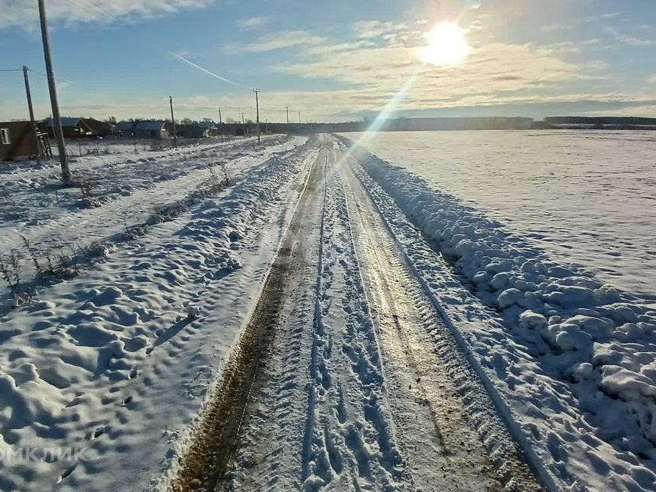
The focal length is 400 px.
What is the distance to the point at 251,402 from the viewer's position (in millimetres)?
4479

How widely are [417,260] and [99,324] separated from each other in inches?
248

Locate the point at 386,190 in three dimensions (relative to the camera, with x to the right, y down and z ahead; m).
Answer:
(2.74, -2.60, 18.64)

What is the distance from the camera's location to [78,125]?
79396 mm

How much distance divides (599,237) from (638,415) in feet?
25.3

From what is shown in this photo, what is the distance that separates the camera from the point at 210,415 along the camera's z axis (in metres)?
4.30

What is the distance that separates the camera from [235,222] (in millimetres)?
12028

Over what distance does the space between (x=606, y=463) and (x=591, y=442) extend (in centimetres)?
28

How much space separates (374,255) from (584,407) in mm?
5508

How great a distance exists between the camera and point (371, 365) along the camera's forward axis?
5.02m

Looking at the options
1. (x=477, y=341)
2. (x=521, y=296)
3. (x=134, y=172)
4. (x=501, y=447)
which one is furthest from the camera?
(x=134, y=172)

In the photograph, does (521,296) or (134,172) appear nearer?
(521,296)

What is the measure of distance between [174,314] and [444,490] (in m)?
4.90

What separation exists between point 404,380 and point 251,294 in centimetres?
354

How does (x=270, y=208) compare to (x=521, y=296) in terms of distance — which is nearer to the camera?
(x=521, y=296)

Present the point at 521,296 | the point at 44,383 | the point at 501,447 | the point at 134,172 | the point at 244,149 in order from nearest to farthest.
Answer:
the point at 501,447, the point at 44,383, the point at 521,296, the point at 134,172, the point at 244,149

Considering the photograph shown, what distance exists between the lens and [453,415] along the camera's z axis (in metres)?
4.21

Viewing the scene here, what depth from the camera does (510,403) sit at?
435 centimetres

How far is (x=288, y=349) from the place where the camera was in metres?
5.49

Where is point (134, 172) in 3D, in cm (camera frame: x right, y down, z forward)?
(-1188, -452, 2489)

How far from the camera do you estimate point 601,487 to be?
3.35 metres

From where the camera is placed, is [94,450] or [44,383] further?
[44,383]

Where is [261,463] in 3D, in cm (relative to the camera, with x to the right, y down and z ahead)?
(-61, 198, 365)
